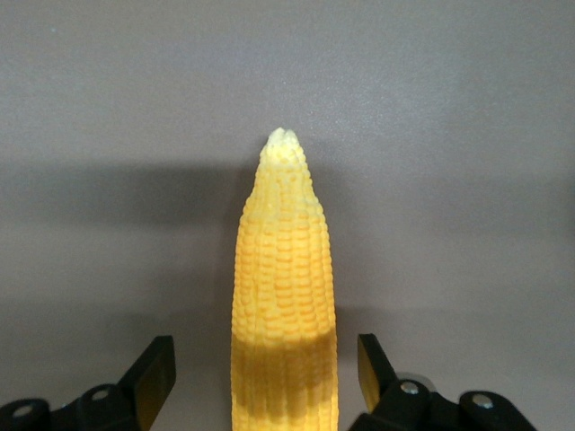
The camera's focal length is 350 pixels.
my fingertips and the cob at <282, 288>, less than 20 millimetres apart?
nope
